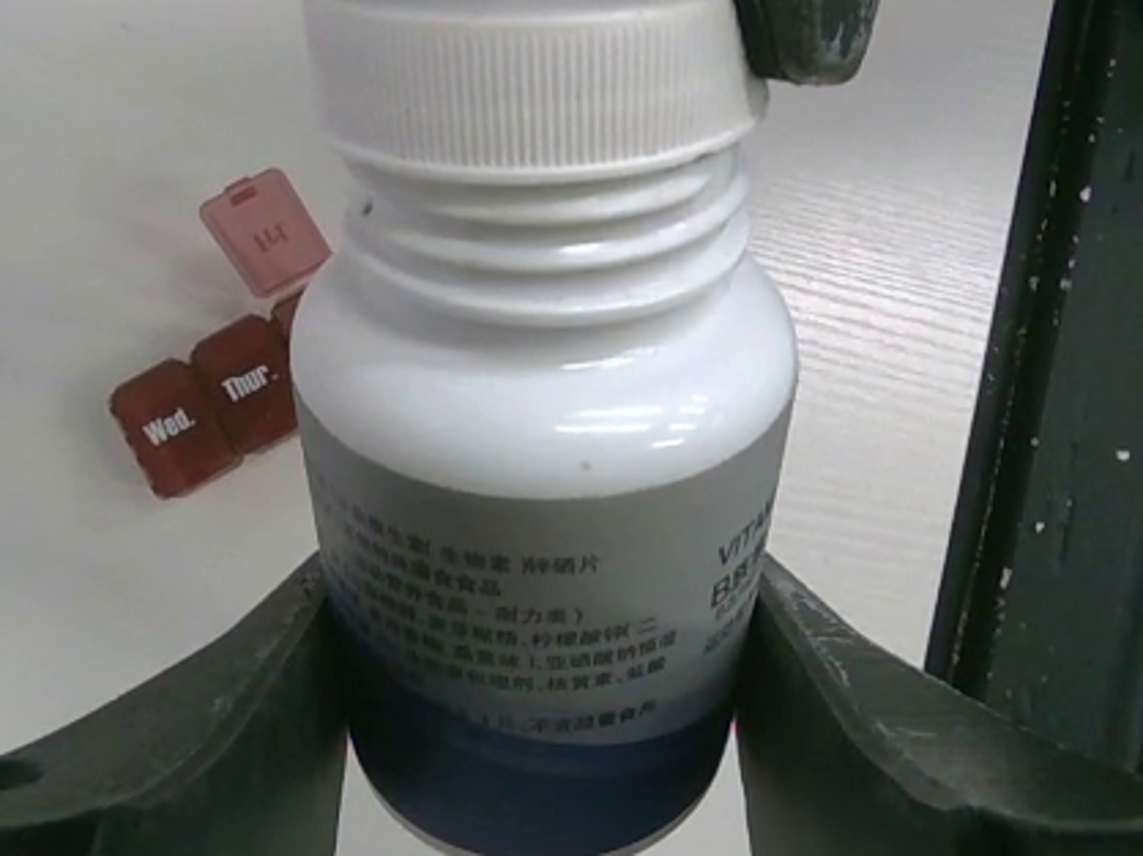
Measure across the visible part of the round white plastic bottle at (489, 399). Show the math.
Real span ≈ 4.6 cm
Edges: (302, 422), (794, 364)
Apparent span = sqrt((794 - 302)^2 + (422 - 364)^2) = 495 px
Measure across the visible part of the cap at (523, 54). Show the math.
Real span ≈ 3.4 cm
Edges: (312, 72), (740, 36)
Apparent span = sqrt((740 - 312)^2 + (72 - 36)^2) = 430 px
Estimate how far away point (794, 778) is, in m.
0.104
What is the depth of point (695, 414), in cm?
9.2
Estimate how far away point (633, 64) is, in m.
0.078
